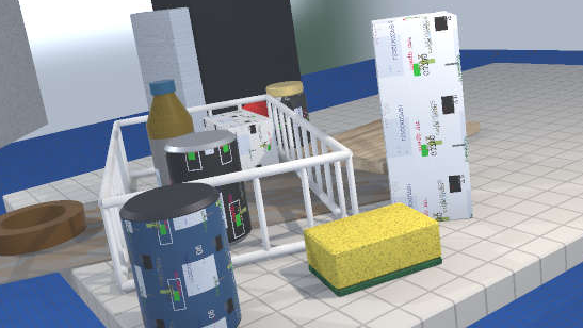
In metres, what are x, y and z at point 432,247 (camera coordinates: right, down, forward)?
(0.119, 0.071, 0.557)

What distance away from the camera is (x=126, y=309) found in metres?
0.573

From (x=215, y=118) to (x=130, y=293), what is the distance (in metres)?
0.386

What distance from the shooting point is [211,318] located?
1.589 feet

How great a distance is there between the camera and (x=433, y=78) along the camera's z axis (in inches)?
24.28

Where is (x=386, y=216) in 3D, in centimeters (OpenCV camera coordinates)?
(8.4, 4.7, 58.2)

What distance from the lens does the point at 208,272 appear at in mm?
477

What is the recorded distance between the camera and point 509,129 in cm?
95.4

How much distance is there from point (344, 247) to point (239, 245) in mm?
175

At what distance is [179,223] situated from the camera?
1.509 feet

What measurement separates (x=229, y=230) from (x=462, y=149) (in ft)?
0.802

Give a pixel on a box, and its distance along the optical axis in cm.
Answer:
(423, 113), 62.7 cm

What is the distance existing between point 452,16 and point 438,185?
0.540ft

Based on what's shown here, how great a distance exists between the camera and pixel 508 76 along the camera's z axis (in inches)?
53.49

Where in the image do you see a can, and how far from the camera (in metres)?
(181, 266), 0.467 metres

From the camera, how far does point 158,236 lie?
461 millimetres

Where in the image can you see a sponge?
(372, 248)
